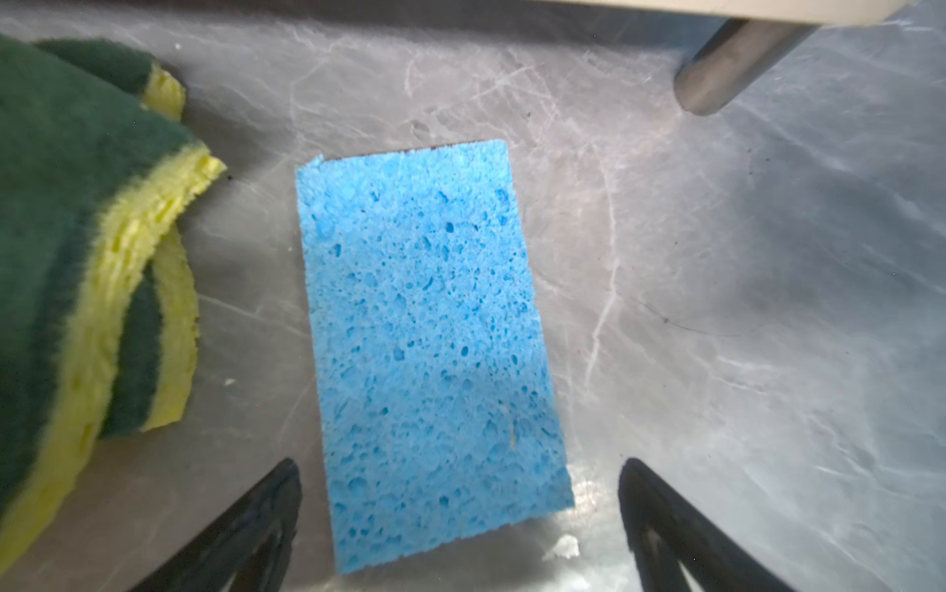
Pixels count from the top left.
depth from camera for the blue sponge seen at [445, 449]
Don't use digits. Eleven centimetres
Tell me the width of the blue sponge seen at [445, 449] in the real world. Don't use digits. Eight centimetres
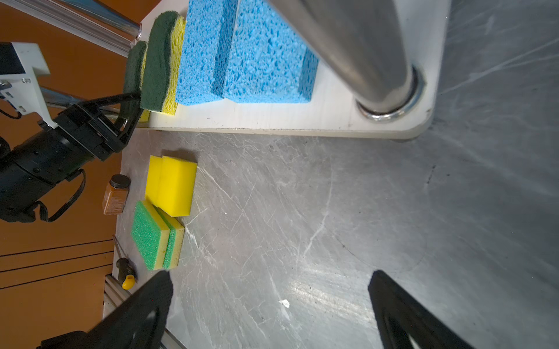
depth from camera for the green-topped sponge seen at [177, 229]
Don't use digits. Thirty-three centimetres
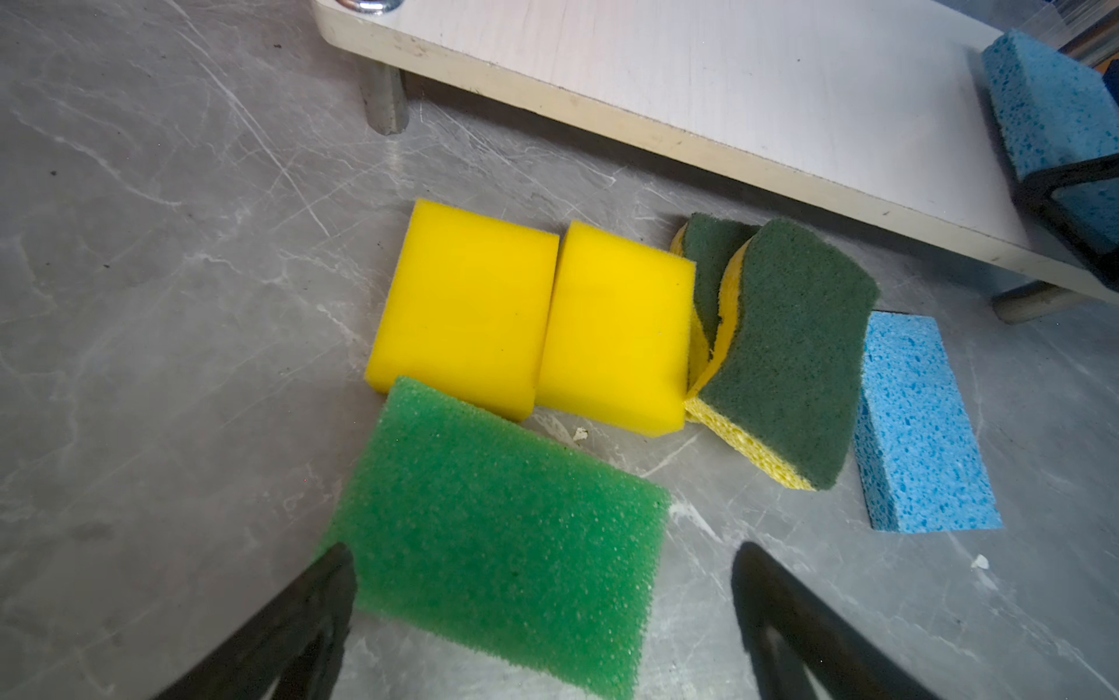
depth from camera for the blue sponge seen at [926, 487]
Don't use digits. Twenty-two centimetres
